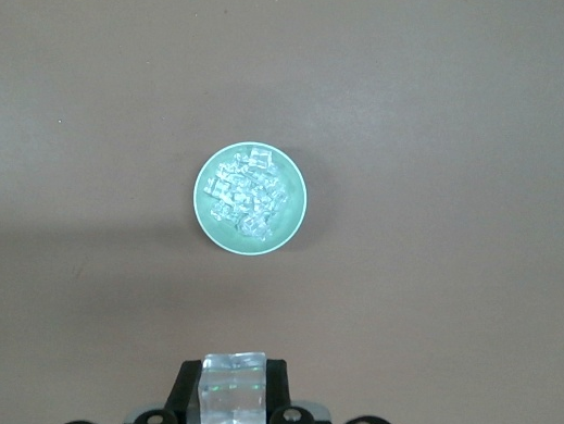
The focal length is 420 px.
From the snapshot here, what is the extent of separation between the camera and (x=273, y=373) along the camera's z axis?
14.1cm

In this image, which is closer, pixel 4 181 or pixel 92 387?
pixel 4 181

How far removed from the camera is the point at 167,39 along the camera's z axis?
1.736 feet

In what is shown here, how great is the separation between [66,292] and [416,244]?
483 millimetres

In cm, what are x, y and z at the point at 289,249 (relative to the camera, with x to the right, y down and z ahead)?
(0.9, 5.0, 56.2)

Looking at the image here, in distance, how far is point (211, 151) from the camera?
0.546 metres

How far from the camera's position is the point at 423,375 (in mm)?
585

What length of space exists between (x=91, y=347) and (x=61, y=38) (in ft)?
1.368

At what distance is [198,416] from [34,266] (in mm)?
532

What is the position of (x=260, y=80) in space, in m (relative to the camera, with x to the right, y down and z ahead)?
(-0.028, -0.164, 0.536)

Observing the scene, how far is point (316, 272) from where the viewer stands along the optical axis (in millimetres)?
566

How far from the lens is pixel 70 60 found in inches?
20.88

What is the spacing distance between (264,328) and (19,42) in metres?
0.493

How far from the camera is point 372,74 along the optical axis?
21.11 inches

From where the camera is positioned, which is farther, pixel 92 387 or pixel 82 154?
pixel 92 387

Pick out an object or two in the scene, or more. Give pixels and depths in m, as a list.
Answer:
- pale green bowl (209, 229): 0.516 m

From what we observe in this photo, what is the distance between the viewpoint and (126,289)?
0.567 meters
